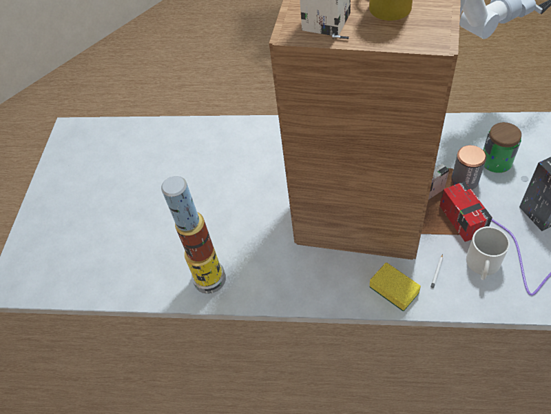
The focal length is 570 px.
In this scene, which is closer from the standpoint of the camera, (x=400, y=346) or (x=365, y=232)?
(x=365, y=232)

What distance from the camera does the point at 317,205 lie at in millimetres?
1350

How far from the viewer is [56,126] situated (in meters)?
1.870

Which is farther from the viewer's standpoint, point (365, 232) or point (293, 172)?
point (365, 232)

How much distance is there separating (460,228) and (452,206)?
61mm

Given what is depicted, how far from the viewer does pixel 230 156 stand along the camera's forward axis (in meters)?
1.720

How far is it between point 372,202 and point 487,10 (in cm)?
56.8

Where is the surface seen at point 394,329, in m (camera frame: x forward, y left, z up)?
(2.249, -0.469, -0.483)

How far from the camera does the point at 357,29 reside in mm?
990

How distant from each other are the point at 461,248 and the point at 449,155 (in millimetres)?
314

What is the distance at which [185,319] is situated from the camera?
236.1 centimetres

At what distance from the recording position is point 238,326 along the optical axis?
2.319 meters

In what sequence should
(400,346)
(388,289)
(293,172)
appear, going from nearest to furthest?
(293,172) → (388,289) → (400,346)

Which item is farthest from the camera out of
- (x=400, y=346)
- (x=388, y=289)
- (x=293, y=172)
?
(x=400, y=346)

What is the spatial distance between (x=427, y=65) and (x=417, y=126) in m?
0.146

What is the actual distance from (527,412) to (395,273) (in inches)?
40.72

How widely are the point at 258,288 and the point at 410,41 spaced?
0.743 m

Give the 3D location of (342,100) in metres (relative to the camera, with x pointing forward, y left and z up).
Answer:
(1.058, -0.125, 0.198)

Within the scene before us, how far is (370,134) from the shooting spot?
111.5cm

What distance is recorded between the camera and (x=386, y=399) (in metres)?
2.094

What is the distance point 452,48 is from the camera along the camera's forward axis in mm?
937

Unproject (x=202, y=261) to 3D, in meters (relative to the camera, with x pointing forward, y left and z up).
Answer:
(1.344, 0.173, -0.128)
